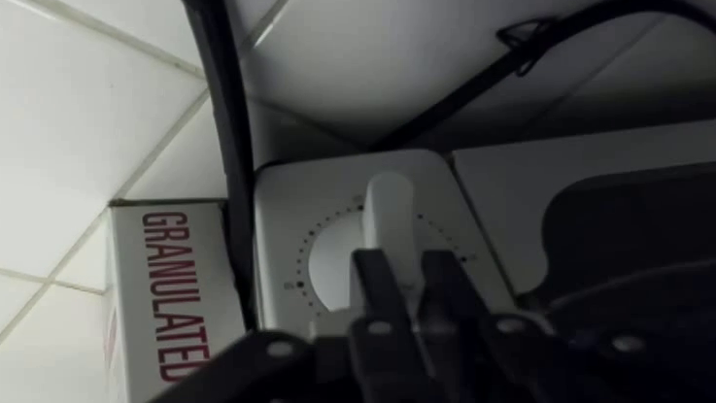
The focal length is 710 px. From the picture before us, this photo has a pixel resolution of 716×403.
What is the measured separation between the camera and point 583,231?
0.752 ft

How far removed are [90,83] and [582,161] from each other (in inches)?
6.12

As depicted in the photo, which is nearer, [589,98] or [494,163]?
[494,163]

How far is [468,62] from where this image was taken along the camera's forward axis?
0.761 ft

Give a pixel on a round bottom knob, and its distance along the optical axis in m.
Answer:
[390,207], 0.187 m

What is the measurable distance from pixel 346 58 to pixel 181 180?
7.0cm

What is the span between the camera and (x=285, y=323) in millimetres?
190

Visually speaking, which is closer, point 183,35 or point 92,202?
point 183,35

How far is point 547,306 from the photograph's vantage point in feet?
0.689

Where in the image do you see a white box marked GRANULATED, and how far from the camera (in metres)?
(176, 292), 0.217 metres

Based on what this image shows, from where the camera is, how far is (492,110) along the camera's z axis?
253mm

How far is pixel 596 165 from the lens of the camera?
0.788 ft

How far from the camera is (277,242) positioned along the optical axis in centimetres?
20.7

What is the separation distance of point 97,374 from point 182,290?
13.8 centimetres

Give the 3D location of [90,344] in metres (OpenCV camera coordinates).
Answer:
(-0.118, 0.063, 0.304)

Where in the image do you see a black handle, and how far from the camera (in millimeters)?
(221, 68), 192 millimeters

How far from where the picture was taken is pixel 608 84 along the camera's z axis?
25.8 centimetres

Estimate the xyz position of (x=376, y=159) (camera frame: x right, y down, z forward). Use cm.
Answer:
(0.5, -1.3, 22.9)

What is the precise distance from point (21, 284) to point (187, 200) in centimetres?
7.7

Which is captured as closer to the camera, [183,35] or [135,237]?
[183,35]
